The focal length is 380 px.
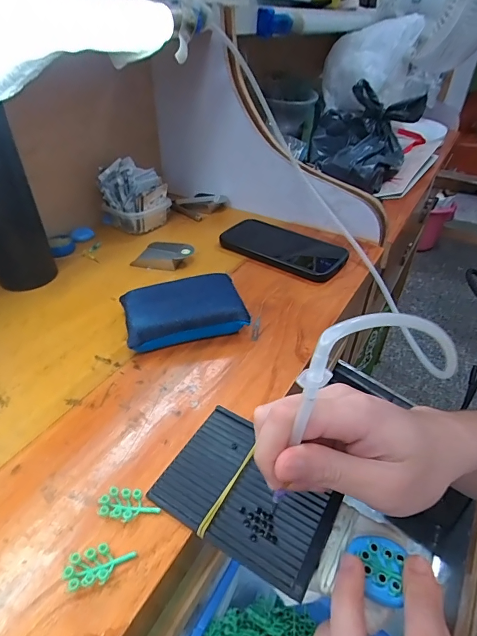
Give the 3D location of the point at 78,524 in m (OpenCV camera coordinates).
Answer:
(-0.098, 0.127, 0.234)

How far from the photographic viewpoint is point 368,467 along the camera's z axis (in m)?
0.200

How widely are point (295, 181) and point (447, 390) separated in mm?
1236

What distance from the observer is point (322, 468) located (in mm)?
195

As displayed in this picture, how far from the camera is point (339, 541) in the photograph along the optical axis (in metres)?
0.227

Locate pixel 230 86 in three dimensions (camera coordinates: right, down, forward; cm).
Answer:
(-1.0, -30.6, 50.6)

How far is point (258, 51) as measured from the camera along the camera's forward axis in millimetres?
784

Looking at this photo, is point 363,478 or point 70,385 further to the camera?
point 70,385

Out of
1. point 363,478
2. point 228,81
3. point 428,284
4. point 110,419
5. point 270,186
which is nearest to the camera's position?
point 363,478

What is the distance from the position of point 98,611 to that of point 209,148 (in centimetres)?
57.7

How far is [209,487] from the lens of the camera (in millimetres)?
249

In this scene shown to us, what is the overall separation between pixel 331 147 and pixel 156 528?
0.689 m

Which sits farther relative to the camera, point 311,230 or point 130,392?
point 311,230

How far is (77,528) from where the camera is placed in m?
0.232

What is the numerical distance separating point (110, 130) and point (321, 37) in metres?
0.419

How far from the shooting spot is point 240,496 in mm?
245

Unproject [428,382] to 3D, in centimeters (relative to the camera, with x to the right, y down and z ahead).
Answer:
(73.0, 24.7, 146.4)

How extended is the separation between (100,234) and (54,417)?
312 millimetres

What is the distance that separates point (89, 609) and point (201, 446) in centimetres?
10.8

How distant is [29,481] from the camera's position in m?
0.256

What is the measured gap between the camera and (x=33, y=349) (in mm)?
356

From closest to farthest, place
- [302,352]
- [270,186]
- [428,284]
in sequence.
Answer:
[302,352], [270,186], [428,284]
